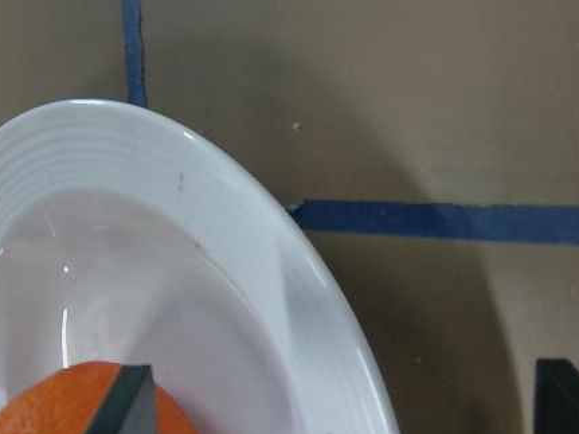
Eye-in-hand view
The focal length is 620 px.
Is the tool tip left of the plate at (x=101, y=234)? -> no
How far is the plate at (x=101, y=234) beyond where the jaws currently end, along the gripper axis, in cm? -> about 6.4 centimetres
